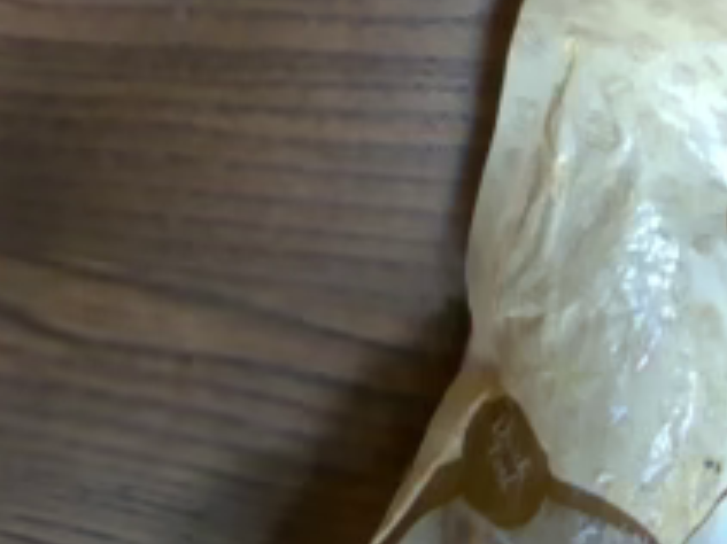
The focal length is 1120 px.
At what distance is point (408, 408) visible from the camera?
0.711 ft

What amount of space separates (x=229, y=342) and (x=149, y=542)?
0.146 ft

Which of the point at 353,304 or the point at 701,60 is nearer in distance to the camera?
the point at 701,60

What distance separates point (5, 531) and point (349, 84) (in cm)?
11.2

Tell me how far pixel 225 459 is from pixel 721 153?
11.0cm

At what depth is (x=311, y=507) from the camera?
0.730ft

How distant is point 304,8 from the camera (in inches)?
7.90

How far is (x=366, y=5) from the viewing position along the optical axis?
0.200 metres

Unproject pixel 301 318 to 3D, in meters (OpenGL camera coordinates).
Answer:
(-0.011, -0.009, -0.214)

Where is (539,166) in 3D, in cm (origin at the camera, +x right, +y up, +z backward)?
(2.8, 1.7, -17.9)

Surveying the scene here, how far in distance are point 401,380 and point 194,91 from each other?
6.7 centimetres

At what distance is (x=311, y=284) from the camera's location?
212 mm

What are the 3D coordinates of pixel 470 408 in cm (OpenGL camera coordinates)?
(1.8, -2.3, -19.0)

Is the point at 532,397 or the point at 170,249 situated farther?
the point at 170,249

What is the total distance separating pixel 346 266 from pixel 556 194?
4.9 centimetres

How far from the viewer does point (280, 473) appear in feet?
0.725

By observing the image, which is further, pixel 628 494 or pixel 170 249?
pixel 170 249

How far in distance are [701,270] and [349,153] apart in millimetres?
68

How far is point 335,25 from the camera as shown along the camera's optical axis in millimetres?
201

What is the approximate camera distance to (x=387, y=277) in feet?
0.693

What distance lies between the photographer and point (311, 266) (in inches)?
8.32
